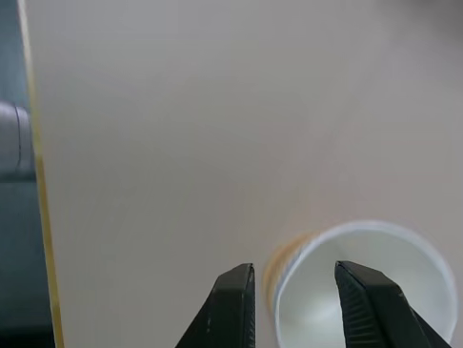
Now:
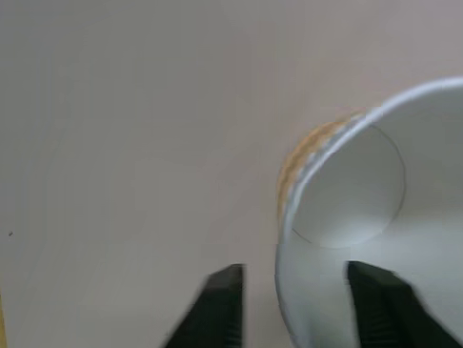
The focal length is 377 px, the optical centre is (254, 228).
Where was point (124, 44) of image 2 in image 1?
[141, 196]
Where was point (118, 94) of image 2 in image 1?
[140, 231]
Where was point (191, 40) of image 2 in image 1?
[189, 185]
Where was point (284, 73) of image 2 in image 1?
[259, 197]
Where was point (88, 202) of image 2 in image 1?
[123, 316]
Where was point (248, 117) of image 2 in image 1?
[238, 232]
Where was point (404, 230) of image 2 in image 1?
hidden
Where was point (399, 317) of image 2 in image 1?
on the gripper
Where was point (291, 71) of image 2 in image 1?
[264, 194]
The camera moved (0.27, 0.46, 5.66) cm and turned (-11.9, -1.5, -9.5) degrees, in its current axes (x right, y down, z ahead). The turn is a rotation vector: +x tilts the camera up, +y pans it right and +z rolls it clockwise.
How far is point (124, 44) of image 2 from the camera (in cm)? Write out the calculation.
In image 1: (141, 196)
Lens distortion: small
Corrected for the turn = (141, 196) rotated by (11.9, 1.5, 9.5) degrees = (161, 97)
Shift in y = 97 − 44 = 53 px
Pixels from centre = 97 − 228 = -131 px
Depth = (focal length × move down − pixels from centre × move ahead) ÷ shift = (377 × 0.46 − (-131) × 5.66) ÷ 53 = (173.42 − (-741.46)) ÷ 53 = 914.88 ÷ 53 = 17.3 cm
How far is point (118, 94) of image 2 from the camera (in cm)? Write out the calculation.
In image 1: (140, 231)
Lens distortion: small
Corrected for the turn = (140, 231) rotated by (11.9, 1.5, 9.5) degrees = (156, 134)
Shift in y = 134 − 94 = 40 px
Pixels from centre = 134 − 228 = -94 px
Depth = (focal length × move down − pixels from centre × move ahead) ÷ shift = (377 × 0.46 − (-94) × 5.66) ÷ 40 = (173.42 − (-532.04)) ÷ 40 = 705.46 ÷ 40 = 17.6 cm
